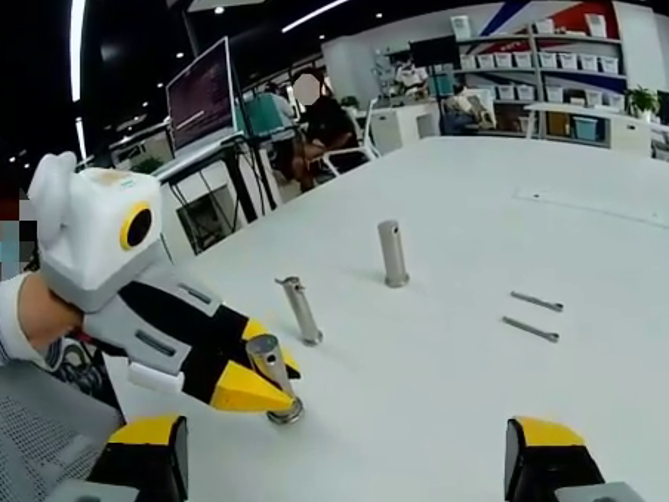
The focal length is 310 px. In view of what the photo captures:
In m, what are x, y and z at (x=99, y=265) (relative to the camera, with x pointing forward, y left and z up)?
(0.126, 0.118, -0.004)

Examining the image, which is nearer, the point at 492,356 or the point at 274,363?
the point at 274,363

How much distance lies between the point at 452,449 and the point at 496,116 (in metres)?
5.580

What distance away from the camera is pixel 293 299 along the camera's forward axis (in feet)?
0.798

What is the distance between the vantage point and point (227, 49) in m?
0.576

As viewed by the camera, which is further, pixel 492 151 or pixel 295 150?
pixel 295 150

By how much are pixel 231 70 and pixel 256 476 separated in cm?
72.3

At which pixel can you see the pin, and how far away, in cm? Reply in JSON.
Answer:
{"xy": [268, 353], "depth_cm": 16.4}

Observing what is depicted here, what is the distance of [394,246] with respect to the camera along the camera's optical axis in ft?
0.965

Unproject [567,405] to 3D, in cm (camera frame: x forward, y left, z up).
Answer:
(14.4, -15.4, -9.5)

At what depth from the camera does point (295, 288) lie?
0.792 feet

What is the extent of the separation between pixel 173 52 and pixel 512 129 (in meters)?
5.455

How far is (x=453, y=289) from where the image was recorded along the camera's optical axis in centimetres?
28.6

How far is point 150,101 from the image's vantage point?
4.427m

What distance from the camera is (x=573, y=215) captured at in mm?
358

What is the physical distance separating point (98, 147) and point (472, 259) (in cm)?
581.3

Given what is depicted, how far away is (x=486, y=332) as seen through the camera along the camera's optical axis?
22.6cm

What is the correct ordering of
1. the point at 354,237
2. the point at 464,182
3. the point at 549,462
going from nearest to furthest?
the point at 549,462 < the point at 354,237 < the point at 464,182
